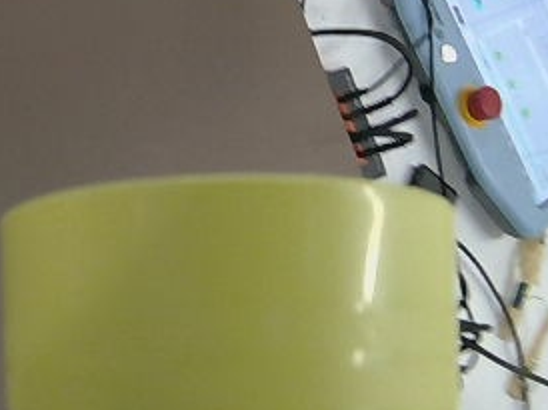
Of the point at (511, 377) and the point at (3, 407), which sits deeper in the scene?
the point at (511, 377)
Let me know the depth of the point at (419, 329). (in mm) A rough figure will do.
129 mm
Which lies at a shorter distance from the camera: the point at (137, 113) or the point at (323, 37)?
the point at (137, 113)
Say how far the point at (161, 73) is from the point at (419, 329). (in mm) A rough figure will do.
412 mm
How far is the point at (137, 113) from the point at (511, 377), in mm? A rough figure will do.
452 mm
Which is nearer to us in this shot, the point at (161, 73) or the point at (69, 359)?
the point at (69, 359)
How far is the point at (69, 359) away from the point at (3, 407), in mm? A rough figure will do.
343 mm
